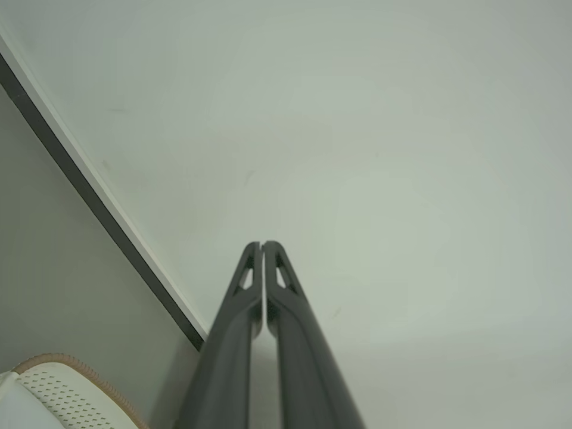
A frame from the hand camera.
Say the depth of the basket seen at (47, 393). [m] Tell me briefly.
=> Looking through the camera, the basket seen at (47, 393) is about 0.357 m away.
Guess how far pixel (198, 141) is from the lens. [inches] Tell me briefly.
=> The depth of pixel (198, 141) is 21.6 in.
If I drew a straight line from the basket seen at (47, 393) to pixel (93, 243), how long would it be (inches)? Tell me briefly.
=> The vector from the basket seen at (47, 393) to pixel (93, 243) has a length of 12.6 in.
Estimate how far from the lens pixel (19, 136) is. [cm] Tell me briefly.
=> Seen from the camera, pixel (19, 136) lies at a depth of 50.1 cm.
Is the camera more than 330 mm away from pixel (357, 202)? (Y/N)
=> Y
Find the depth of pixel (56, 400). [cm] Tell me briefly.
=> From the viewpoint of this photo, pixel (56, 400) is 36.6 cm away.
